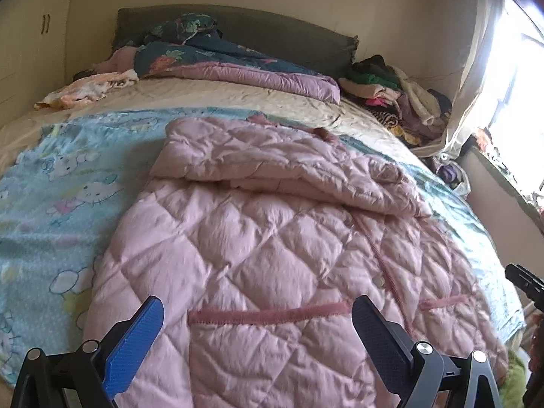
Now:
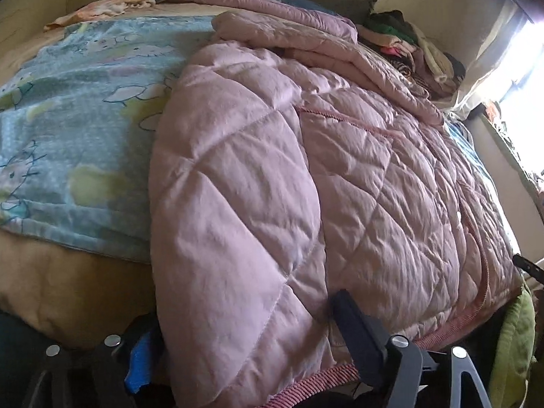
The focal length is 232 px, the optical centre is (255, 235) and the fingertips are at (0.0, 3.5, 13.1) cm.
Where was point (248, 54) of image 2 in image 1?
[165, 221]
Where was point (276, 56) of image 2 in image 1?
[207, 197]
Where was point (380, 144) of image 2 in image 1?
[278, 346]
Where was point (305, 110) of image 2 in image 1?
[195, 320]
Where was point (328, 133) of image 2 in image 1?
[211, 352]
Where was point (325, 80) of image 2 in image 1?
[249, 235]
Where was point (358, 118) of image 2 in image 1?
[266, 305]
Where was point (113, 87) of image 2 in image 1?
[56, 269]
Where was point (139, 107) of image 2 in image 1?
[74, 302]
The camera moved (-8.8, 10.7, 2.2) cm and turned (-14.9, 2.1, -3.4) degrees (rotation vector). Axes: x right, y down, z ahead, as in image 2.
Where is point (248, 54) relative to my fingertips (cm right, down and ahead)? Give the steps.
Same point in image 1: (165, 221)
Lens distortion: too large to triangulate
Depth by eye ≈ 18.1 cm
Right of the camera ≈ -0.8 cm
Down from the camera ≈ -18.3 cm
From the fingertips = (right, down, depth) − fingertips = (-0.8, -18.3, 18.1) − (0.0, 3.5, 13.1) = (-0.8, -21.8, 5.0) cm
If I closed now, would that point be between the fingertips? no
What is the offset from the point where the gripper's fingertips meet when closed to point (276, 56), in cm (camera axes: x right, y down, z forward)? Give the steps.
Same point in image 1: (207, 197)
Lens distortion: too large to triangulate
Depth by eye ≈ 21.9 cm
Right of the camera ≈ 2.5 cm
Down from the camera ≈ -21.8 cm
From the fingertips = (right, down, depth) − fingertips = (2.5, -21.8, 21.9) − (0.0, 3.5, 13.1) = (2.5, -25.3, 8.8) cm
If I closed now, would that point be between the fingertips? no
